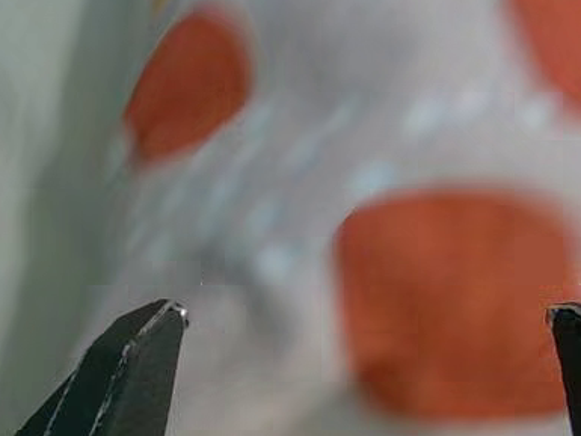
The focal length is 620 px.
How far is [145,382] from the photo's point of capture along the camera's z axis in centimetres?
9.2

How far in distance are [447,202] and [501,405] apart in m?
0.051

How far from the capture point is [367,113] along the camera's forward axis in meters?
0.174

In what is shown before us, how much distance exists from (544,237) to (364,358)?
52mm

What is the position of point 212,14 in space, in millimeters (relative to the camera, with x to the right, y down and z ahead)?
(-29, -75, 234)

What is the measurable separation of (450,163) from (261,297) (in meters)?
0.060

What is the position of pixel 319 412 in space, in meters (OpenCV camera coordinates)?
(0.006, 0.045, 0.139)

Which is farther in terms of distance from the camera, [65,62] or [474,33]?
[65,62]

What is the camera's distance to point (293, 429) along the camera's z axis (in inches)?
5.43

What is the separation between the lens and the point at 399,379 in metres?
0.138

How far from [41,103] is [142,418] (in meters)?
0.285

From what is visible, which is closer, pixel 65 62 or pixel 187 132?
pixel 187 132

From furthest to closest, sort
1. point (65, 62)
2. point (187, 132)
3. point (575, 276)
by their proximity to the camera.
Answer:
point (65, 62) > point (187, 132) > point (575, 276)

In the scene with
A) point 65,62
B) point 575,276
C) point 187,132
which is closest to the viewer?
point 575,276

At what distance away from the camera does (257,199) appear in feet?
0.578

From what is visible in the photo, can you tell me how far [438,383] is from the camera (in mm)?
135

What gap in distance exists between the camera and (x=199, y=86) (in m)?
0.223

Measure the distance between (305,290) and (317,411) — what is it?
0.099ft

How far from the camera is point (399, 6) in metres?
0.188

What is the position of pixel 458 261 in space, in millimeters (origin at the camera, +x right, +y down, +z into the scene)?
(40, 11, 146)

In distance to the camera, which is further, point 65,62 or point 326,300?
point 65,62

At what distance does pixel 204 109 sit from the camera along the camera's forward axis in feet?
0.711
